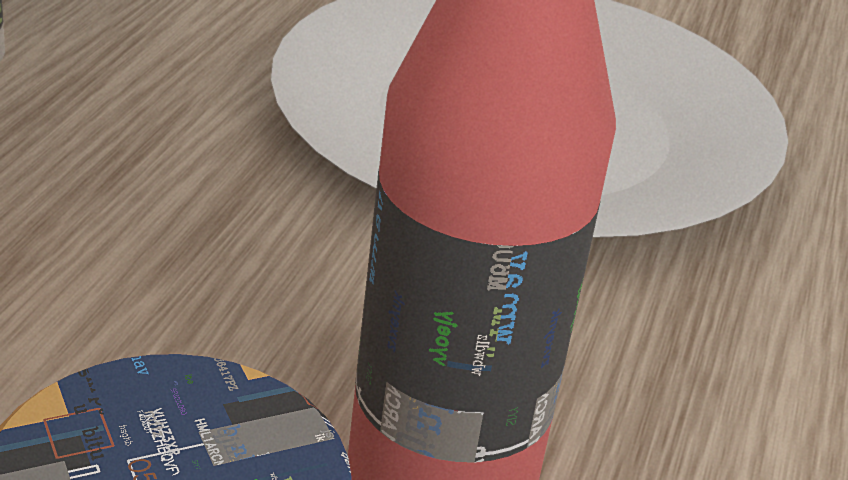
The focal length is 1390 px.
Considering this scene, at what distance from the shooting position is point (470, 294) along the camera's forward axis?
0.36m

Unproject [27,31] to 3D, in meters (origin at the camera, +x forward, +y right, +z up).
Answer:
(0.656, -0.187, 0.099)

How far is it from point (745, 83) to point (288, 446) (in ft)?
1.42

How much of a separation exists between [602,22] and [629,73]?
4.0 cm

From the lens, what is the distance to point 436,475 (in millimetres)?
395

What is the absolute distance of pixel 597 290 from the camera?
1.755 feet

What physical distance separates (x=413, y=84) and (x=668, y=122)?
321 mm

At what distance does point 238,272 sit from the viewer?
51.9cm

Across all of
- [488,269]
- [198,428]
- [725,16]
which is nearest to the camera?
[198,428]

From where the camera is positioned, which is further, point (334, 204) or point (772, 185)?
point (772, 185)

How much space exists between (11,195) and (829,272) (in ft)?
1.08

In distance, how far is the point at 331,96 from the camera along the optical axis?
61.3 cm

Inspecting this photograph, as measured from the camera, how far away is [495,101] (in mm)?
332

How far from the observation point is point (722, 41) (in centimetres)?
73.2

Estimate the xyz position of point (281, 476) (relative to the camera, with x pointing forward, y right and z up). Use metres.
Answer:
(0.272, -0.028, -0.046)

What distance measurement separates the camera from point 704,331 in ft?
1.71

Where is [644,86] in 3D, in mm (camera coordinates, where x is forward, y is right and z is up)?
(667, 106, 74)

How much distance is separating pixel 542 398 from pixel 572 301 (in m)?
0.03

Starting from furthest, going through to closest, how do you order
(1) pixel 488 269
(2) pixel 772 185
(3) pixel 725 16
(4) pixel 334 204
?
(3) pixel 725 16
(2) pixel 772 185
(4) pixel 334 204
(1) pixel 488 269

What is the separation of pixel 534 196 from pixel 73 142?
11.68 inches

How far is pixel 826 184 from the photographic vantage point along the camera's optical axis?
2.038 ft

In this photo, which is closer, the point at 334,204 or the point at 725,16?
the point at 334,204

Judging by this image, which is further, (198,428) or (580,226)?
(580,226)
